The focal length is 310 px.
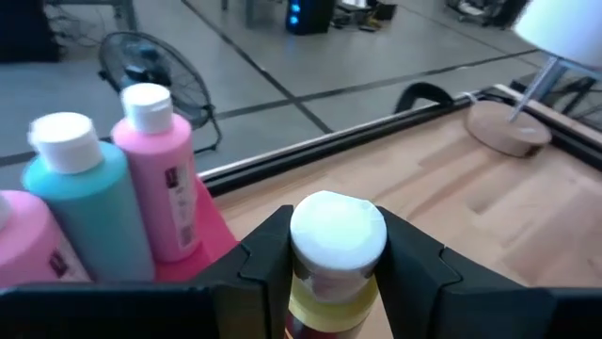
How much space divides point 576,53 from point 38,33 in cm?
275.4

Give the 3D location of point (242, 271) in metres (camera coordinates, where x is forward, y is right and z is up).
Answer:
(0.062, -0.012, -0.020)

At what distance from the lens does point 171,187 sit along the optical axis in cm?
21.8

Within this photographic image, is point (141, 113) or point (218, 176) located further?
point (218, 176)

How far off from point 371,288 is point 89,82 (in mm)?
2445

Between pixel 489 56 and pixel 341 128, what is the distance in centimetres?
303.3

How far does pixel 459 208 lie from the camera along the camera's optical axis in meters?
0.408

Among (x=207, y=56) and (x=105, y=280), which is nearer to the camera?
(x=105, y=280)

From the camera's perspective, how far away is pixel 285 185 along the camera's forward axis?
1.270 feet

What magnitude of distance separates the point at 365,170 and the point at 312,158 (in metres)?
0.078

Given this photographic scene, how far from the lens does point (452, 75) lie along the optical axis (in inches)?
121.65

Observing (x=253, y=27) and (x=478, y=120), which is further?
(x=253, y=27)

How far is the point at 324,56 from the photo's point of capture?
3.046 m

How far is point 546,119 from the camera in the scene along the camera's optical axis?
631 millimetres

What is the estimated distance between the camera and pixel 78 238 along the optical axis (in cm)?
17.5

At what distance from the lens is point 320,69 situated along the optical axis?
9.113 feet

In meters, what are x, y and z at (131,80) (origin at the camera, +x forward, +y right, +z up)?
(1.358, -0.771, 0.410)

